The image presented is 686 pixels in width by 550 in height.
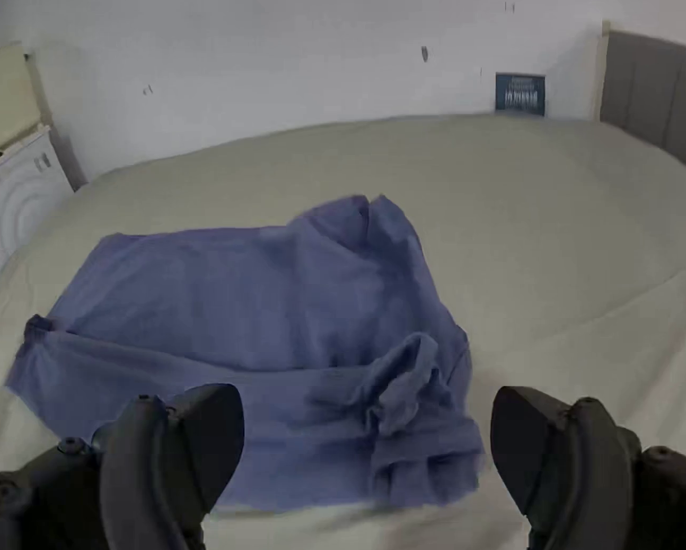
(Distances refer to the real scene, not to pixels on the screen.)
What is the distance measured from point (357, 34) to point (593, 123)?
0.740 meters

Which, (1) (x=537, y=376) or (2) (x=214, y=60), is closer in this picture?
(1) (x=537, y=376)

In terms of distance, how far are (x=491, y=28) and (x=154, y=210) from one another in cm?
101.1

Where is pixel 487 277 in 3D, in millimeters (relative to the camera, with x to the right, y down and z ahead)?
(148, 4, 286)

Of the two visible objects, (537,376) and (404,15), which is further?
(404,15)

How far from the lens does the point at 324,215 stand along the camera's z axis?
31.9 centimetres

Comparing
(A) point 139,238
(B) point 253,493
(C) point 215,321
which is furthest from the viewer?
(A) point 139,238

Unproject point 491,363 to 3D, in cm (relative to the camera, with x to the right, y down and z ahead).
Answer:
(12.0, 7.5, 22.2)

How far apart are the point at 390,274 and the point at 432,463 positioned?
0.547ft

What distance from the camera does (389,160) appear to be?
53.0cm

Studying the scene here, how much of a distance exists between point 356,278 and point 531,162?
424mm

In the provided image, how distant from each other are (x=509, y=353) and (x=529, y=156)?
43.6 centimetres

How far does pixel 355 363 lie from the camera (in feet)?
0.767

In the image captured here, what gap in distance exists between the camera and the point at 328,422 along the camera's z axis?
196 millimetres

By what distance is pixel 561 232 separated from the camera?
30.5cm

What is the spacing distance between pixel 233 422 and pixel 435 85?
959 mm

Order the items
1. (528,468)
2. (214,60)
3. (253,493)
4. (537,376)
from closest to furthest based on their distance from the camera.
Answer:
(528,468)
(253,493)
(537,376)
(214,60)

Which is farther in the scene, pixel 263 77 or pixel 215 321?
pixel 263 77

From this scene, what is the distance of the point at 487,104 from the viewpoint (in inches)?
30.22

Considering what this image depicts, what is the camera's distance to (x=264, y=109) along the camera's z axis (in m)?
0.865

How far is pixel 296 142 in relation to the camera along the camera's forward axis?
0.713 m

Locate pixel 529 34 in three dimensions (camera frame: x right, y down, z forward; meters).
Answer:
(0.546, -0.713, 0.582)

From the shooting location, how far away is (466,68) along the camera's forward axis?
2.308 ft
